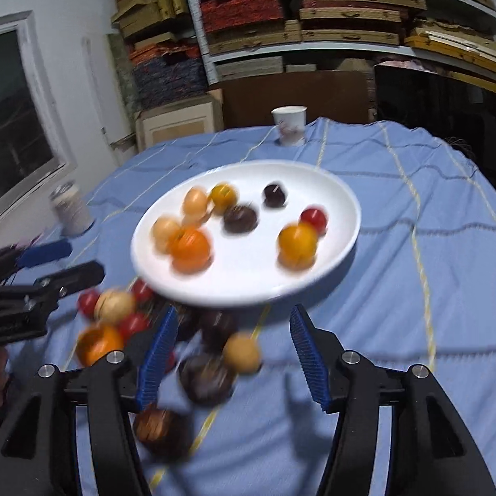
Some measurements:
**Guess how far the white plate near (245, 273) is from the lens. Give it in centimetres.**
23.8cm.

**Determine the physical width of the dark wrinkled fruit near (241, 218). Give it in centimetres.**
3.8cm.

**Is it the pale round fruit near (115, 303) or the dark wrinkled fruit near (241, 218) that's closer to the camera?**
The pale round fruit.

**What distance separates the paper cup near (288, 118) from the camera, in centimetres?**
46.3cm.

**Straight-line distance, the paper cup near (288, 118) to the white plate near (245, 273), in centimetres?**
38.4cm.

